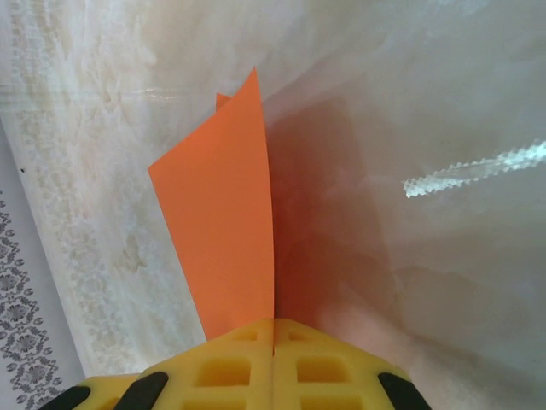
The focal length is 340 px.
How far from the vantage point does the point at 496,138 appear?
6.6 centimetres

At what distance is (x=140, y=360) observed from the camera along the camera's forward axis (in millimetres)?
305

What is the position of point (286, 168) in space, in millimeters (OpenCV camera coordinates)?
(4, -13, 111)

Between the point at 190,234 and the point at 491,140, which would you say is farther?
the point at 190,234

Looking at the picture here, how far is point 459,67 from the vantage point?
0.224 ft

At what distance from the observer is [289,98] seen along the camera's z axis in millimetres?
103

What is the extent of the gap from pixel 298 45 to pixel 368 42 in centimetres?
2.3

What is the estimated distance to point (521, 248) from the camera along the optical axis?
68 millimetres

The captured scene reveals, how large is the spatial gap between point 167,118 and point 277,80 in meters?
0.08

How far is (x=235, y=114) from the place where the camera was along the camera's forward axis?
114 mm

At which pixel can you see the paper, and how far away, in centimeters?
(226, 221), 13.3 centimeters

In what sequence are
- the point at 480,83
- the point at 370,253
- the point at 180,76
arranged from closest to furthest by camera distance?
the point at 480,83 → the point at 370,253 → the point at 180,76

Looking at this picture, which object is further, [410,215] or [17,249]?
[17,249]

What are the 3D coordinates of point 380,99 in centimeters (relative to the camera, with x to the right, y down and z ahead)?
(2.6, -2.7, 8.2)

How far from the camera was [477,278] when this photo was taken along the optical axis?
0.07m

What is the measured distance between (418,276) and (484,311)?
0.052 feet

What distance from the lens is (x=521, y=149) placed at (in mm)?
64

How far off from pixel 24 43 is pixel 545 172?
1.478 ft
